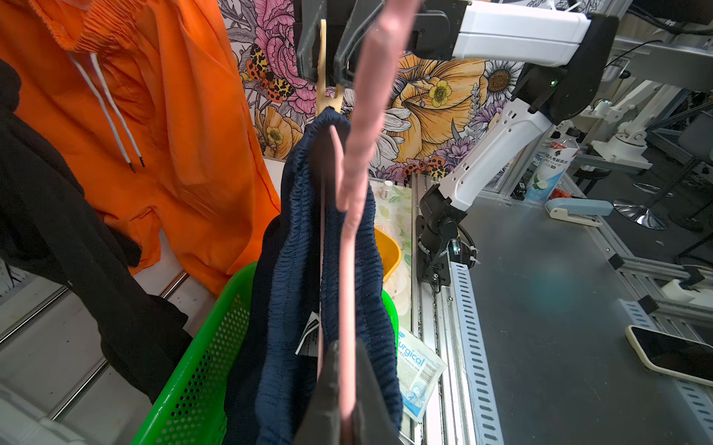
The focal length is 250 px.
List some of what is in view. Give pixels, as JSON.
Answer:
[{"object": "wooden clothespin", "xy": [322, 58]}]

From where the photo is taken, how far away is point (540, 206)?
77.3 centimetres

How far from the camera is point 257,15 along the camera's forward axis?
0.658 metres

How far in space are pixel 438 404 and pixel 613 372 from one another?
33.4 cm

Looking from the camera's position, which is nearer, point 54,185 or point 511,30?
point 54,185

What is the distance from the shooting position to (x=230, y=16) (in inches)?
26.41

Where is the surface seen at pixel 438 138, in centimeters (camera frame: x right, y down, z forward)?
(27.3, -22.0, 76.3)

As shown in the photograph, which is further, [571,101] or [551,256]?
[551,256]

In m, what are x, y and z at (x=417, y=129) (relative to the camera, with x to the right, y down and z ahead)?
(0.209, -0.244, 0.760)

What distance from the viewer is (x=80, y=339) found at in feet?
1.315

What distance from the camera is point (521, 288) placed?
1.806 feet

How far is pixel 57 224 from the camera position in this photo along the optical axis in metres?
0.164

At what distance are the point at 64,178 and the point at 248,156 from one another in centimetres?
21.9

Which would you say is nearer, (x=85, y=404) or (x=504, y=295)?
(x=85, y=404)

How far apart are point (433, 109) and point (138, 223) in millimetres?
743

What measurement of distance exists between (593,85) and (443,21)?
0.836 ft

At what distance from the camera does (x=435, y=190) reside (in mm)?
531

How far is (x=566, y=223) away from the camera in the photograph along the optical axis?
72.8 centimetres
